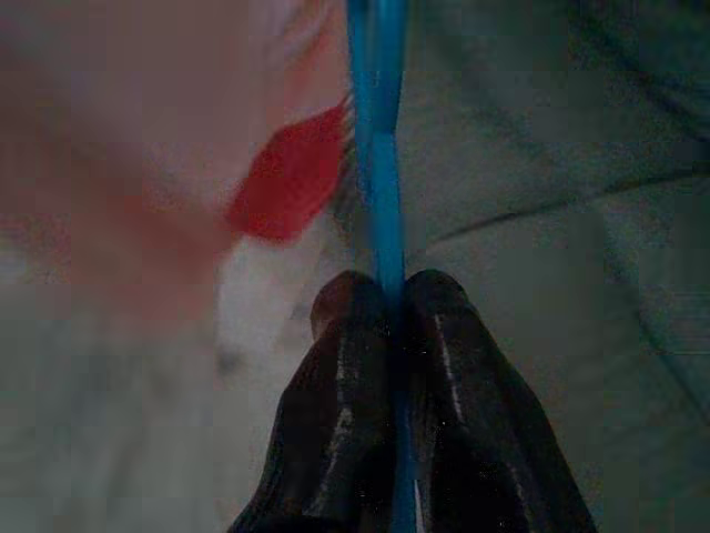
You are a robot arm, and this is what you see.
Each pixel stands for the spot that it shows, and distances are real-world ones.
How far off is the point at (466, 250) from the point at (597, 422)? Answer: 17.7 cm
Based on this photo, what's the distance between the point at (477, 273) and the point at (429, 163)? Answer: 11.9 cm
What distance is there between the point at (595, 448) and the point at (492, 394)? Answer: 36.3 cm
From where this photo was taken, how far away is the point at (466, 250)? Answer: 40.9 cm
Find which of the point at (595, 448) and the point at (656, 294) lies farther from the camera. Answer: The point at (656, 294)
